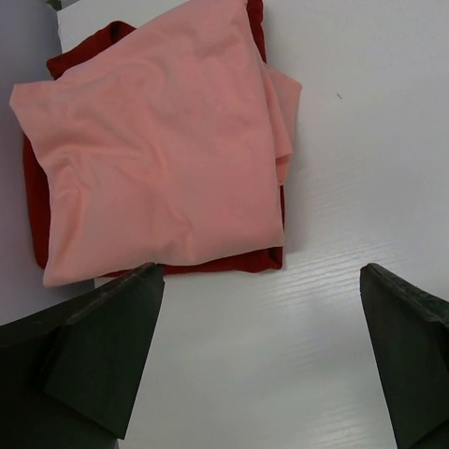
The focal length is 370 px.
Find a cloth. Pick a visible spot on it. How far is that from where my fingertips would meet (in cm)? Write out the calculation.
Where the fingertips would meet: at (258, 269), depth ≈ 14.9 cm
Cloth: at (180, 107), depth ≈ 29.7 cm
Ahead = object depth - fingertip depth = 29.7 - 14.9 = 14.8 cm
Right of the fingertips ≈ -7.0 cm
Down from the fingertips ≈ -11.6 cm
Straight-line distance = √(ahead² + right² + down²) = √(14.8² + (-7.0)² + (-11.6)²) = 20.1 cm
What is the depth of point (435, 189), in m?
0.29
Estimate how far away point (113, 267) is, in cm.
29.6
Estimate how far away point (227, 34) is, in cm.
27.0
